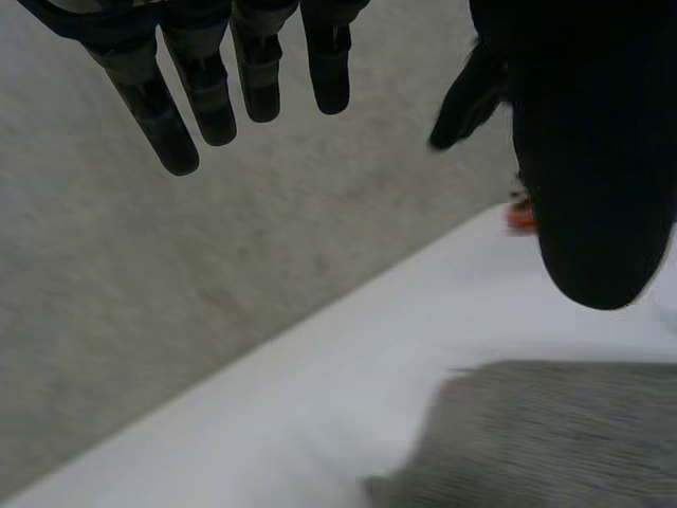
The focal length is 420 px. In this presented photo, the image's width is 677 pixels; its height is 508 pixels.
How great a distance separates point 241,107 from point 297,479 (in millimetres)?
563

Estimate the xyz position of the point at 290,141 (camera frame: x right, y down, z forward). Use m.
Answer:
(-0.084, -0.200, 0.713)

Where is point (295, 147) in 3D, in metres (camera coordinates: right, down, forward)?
(-0.076, -0.190, 0.718)

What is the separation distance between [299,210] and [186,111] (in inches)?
9.23

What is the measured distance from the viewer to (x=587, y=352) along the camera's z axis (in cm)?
30.5

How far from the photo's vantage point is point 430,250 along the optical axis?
0.790 metres

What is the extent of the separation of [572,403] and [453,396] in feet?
0.286

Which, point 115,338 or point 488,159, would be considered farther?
point 488,159

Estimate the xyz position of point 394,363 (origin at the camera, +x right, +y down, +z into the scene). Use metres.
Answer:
(0.055, 0.107, 0.418)

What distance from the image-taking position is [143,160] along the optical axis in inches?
23.99

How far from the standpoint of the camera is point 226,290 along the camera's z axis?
66.0cm

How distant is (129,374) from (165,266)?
163mm

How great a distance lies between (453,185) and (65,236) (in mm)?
700

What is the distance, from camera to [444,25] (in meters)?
0.873

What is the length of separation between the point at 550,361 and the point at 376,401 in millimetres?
146

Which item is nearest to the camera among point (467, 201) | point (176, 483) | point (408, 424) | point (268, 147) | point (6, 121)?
point (408, 424)

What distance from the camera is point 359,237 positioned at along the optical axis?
769 millimetres

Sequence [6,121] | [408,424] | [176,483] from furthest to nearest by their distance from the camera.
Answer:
[6,121], [176,483], [408,424]

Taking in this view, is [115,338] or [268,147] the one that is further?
[268,147]

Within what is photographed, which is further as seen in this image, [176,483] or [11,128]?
[11,128]

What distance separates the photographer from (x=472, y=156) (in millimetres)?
899

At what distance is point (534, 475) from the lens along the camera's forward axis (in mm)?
227

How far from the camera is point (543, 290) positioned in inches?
16.74
